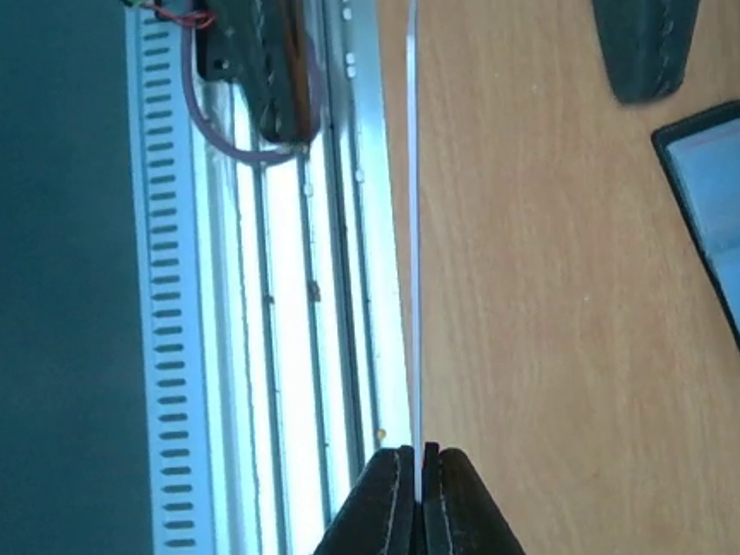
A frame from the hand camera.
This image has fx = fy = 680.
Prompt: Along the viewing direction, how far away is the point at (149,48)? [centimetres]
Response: Close to 45.6 centimetres.

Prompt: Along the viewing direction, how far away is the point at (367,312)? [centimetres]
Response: Close to 42.8 centimetres.

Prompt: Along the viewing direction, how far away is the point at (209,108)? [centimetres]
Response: Close to 44.6 centimetres.

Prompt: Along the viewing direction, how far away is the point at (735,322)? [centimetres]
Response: Close to 36.8 centimetres.

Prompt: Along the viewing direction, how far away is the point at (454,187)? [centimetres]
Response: Close to 41.7 centimetres.

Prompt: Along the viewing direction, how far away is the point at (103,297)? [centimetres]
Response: Close to 45.5 centimetres.

